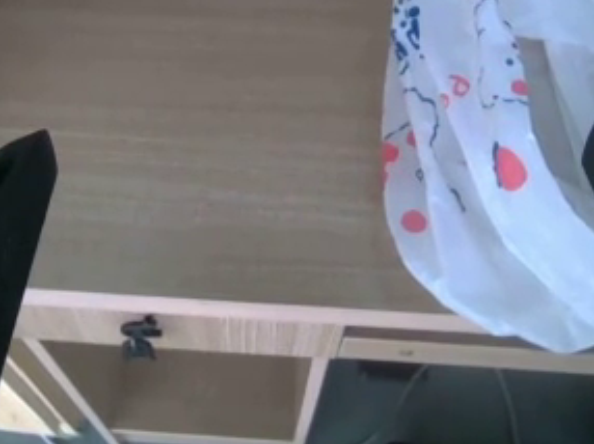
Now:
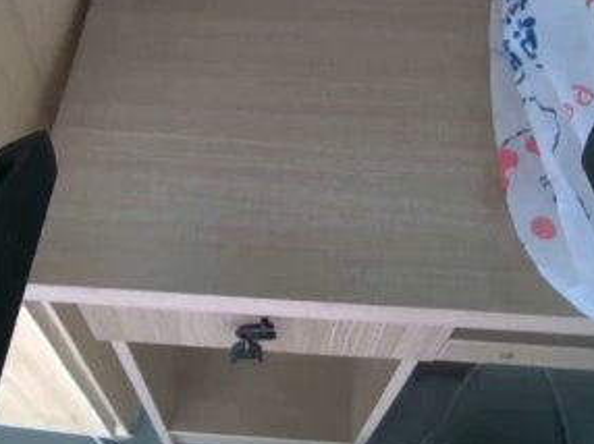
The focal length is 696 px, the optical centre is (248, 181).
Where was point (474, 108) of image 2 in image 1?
[370, 105]
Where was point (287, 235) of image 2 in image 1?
[168, 232]
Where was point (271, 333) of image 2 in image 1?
[155, 330]
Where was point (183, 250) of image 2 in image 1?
[63, 246]
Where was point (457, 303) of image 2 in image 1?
[332, 300]
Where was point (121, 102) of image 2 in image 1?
[17, 100]
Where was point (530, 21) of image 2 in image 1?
[415, 11]
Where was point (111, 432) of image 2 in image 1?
[54, 430]
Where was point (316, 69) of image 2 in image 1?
[216, 66]
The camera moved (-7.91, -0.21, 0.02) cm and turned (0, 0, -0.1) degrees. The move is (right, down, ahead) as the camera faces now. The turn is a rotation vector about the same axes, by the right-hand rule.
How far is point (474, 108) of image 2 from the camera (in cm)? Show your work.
Same point in image 1: (370, 105)
Lens distortion: small
With the camera's turn undone = (370, 105) rotated by (0, 0, 0.1) degrees = (370, 105)
Parallax in x = 370 - 474 = -104 px
Pixels from centre = 370 - 248 = 122 px
Depth = (focal length × move right - pixels from centre × move ahead) / parallax = (696 × (-7.91) - 122 × 0.02) / (-104) = (-5505.36 - 2.44) / (-104) = -5507.8 / (-104) = 53.0 cm
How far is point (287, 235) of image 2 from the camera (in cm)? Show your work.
Same point in image 1: (168, 232)
Lens distortion: small
With the camera's turn undone = (168, 232) rotated by (0, 0, 0.1) degrees = (168, 232)
Parallax in x = 168 - 287 = -119 px
Pixels from centre = 168 - 248 = -80 px
Depth = (focal length × move right - pixels from centre × move ahead) / parallax = (696 × (-7.91) - (-80) × 0.02) / (-119) = (-5505.36 - (-1.6)) / (-119) = -5503.76 / (-119) = 46.3 cm
